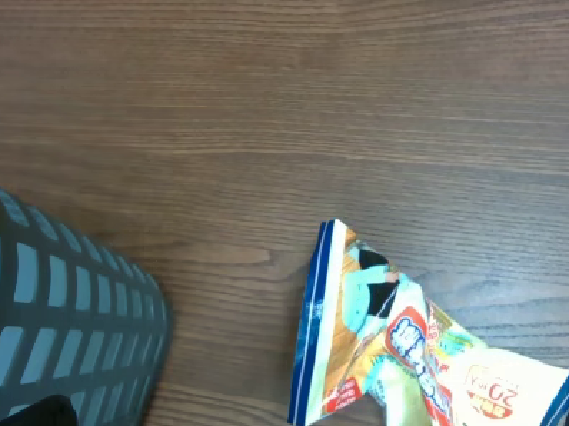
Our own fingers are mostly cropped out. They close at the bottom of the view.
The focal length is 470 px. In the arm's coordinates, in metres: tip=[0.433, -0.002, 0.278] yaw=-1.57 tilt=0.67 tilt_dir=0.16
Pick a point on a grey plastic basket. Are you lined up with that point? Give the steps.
Grey plastic basket: pixel (10, 315)
Where the gripper would land, going straight down: (351, 377)
Error right in the image ≈ -0.130 m
Error up in the image ≈ 0.028 m
Image right, in the arm's axes = (cos(yaw), sin(yaw)) = (cos(-1.57), sin(-1.57)) = (0.001, -1.000)
Image up, in the arm's axes = (-sin(yaw), cos(yaw)) = (1.000, 0.001)
Move = error right × image right + error up × image up = -0.130 × (0.001, -1.000) + 0.028 × (1.000, 0.001) = (0.028, 0.130) m
Target = tip + move = (0.433, -0.002) + (0.028, 0.130) = (0.461, 0.128) m
Length of the move = √(0.028² + 0.130²) = 0.133 m
Lined up (within 0.02 m)? 0.133 ≥ 0.02, so no
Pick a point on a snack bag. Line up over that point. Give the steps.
Snack bag: pixel (476, 400)
Where the gripper would land, going straight down: (351, 377)
Error right in the image ≈ 0.084 m
Error up in the image ≈ -0.016 m
Image right, in the arm's axes = (cos(yaw), sin(yaw)) = (cos(-1.57), sin(-1.57)) = (0.001, -1.000)
Image up, in the arm's axes = (-sin(yaw), cos(yaw)) = (1.000, 0.001)
Move = error right × image right + error up × image up = 0.084 × (0.001, -1.000) + (-0.016) × (1.000, 0.001) = (-0.016, -0.084) m
Target = tip + move = (0.433, -0.002) + (-0.016, -0.084) = (0.417, -0.086) m
Length of the move = √((-0.016)² + (-0.084)²) = 0.086 m
Lined up already (within 0.02 m)? 0.086 ≥ 0.02, so no
